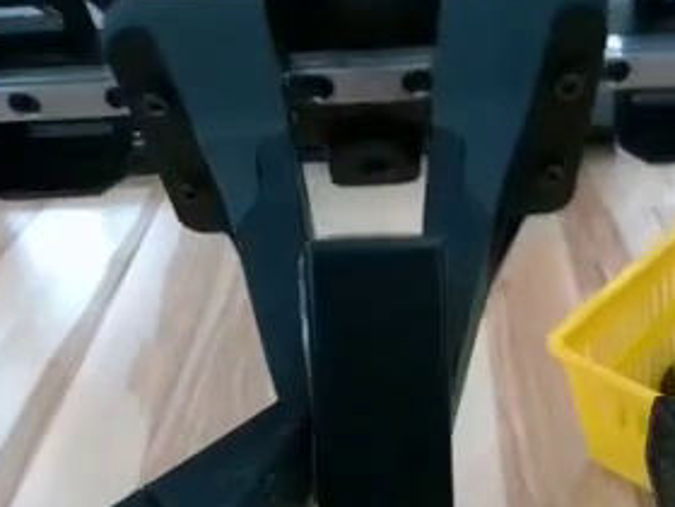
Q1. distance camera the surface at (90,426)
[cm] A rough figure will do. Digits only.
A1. 32

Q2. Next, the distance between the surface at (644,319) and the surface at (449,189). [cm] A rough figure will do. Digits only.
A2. 17

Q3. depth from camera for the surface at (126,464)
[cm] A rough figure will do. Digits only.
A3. 30

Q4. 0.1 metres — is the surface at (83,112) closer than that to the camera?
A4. No

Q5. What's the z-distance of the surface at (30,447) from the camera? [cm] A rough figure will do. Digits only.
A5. 31

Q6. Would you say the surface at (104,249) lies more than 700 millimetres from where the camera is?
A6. No

